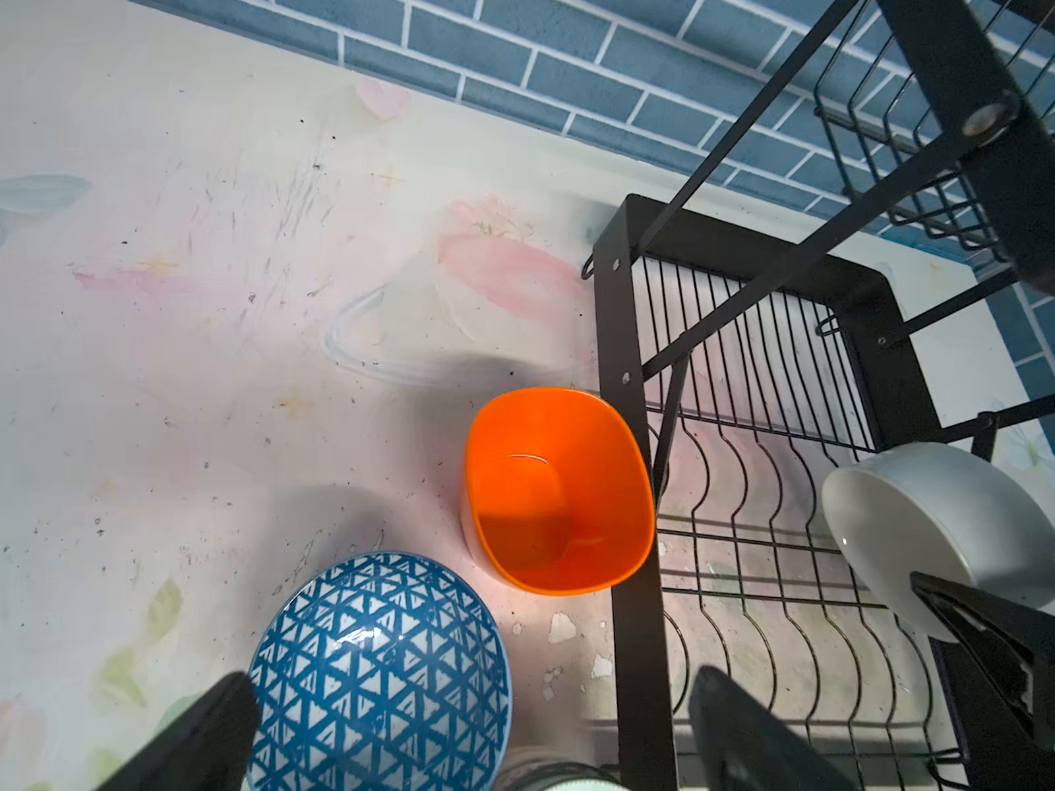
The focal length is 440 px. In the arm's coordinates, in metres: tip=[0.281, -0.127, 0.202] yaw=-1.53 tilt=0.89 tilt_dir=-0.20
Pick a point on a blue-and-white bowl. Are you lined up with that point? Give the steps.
Blue-and-white bowl: at (380, 671)
Where the gripper would land if lowered straight down: (385, 640)
Error right in the picture ≈ -0.001 m
Error up in the picture ≈ -0.014 m
Picture right, in the arm's axes = (cos(yaw), sin(yaw)) = (cos(-1.53), sin(-1.53)) = (0.041, -0.999)
Picture up, in the arm's axes = (-sin(yaw), cos(yaw)) = (0.999, 0.041)
Move = error right · picture right + error up · picture up = -0.001 · (0.041, -0.999) + (-0.014) · (0.999, 0.041) = (-0.014, 0.000) m
Goal = tip + move = (0.281, -0.127) + (-0.014, 0.000) = (0.267, -0.127) m
Distance to move = √((-0.014)² + 0.000²) = 0.014 m
Lined up (within 0.02 m)? 0.014 < 0.02, so yes
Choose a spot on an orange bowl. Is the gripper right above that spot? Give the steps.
Orange bowl: at (558, 493)
Where the gripper would land if lowered straight down: (385, 640)
Error right in the picture ≈ 0.125 m
Error up in the picture ≈ 0.091 m
Picture right, in the arm's axes = (cos(yaw), sin(yaw)) = (cos(-1.53), sin(-1.53)) = (0.041, -0.999)
Picture up, in the arm's axes = (-sin(yaw), cos(yaw)) = (0.999, 0.041)
Move = error right · picture right + error up · picture up = 0.125 · (0.041, -0.999) + 0.091 · (0.999, 0.041) = (0.096, -0.121) m
Goal = tip + move = (0.281, -0.127) + (0.096, -0.121) = (0.377, -0.248) m
Distance to move = √(0.096² + (-0.121)²) = 0.154 m
Lined up (within 0.02 m)? 0.154 ≥ 0.02, so no
